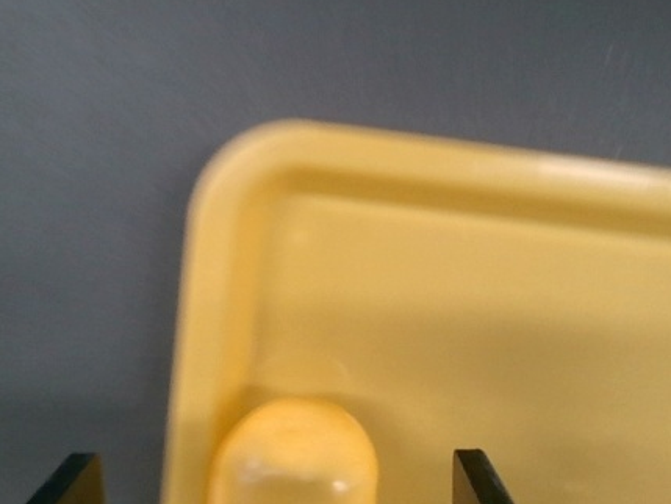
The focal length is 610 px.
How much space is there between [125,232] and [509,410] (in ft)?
0.559

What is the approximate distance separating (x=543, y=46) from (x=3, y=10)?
8.16 inches

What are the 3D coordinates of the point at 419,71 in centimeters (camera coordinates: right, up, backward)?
(3.3, 7.0, -23.8)

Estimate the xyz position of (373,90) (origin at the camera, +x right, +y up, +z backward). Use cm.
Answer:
(1.4, 6.3, -23.7)

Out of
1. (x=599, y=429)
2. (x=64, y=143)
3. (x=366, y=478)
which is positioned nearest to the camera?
(x=366, y=478)

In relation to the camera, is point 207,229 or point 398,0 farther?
point 398,0

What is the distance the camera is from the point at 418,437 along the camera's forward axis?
24.7cm

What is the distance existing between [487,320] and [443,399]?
37 mm

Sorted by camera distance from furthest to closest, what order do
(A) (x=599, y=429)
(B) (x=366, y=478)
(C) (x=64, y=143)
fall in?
1. (A) (x=599, y=429)
2. (C) (x=64, y=143)
3. (B) (x=366, y=478)

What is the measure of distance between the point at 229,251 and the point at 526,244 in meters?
0.119

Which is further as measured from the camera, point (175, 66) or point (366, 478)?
point (175, 66)

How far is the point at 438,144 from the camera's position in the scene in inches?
8.44

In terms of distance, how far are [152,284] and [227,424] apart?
6.2cm

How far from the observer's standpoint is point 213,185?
0.206m

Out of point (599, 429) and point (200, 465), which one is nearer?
point (200, 465)

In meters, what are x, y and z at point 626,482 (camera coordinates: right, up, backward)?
(0.123, -0.097, -0.256)

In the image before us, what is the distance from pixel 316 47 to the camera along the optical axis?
0.768ft

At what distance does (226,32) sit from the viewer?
23.1 cm

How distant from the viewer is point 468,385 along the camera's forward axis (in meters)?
0.247

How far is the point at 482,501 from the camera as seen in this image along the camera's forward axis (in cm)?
12.4

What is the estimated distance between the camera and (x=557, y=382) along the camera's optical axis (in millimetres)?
250

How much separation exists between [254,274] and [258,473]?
73 millimetres

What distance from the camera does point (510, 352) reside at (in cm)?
24.8
